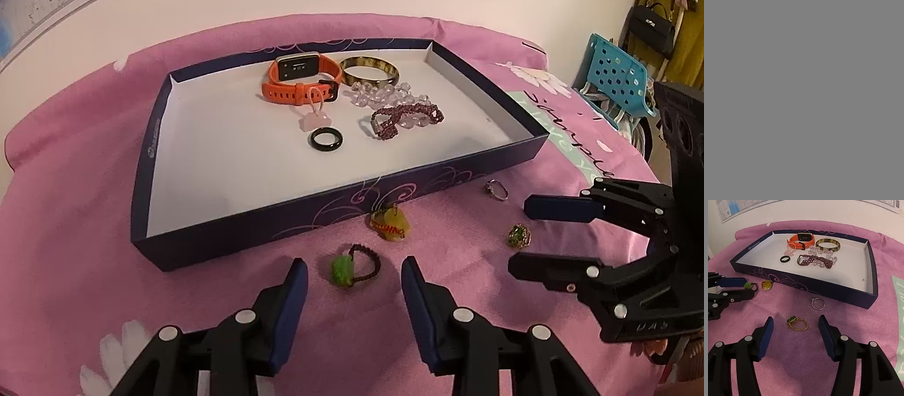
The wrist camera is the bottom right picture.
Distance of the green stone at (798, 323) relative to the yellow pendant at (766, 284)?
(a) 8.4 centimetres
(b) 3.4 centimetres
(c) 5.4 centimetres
(a) 8.4 centimetres
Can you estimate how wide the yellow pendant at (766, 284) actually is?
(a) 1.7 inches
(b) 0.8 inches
(b) 0.8 inches
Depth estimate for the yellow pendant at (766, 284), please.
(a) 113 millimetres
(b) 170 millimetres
(b) 170 millimetres
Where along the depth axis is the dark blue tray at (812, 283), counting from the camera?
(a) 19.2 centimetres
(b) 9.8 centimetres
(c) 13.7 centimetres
(c) 13.7 centimetres
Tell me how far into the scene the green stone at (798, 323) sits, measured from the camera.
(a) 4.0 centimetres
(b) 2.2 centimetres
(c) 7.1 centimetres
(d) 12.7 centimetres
(d) 12.7 centimetres
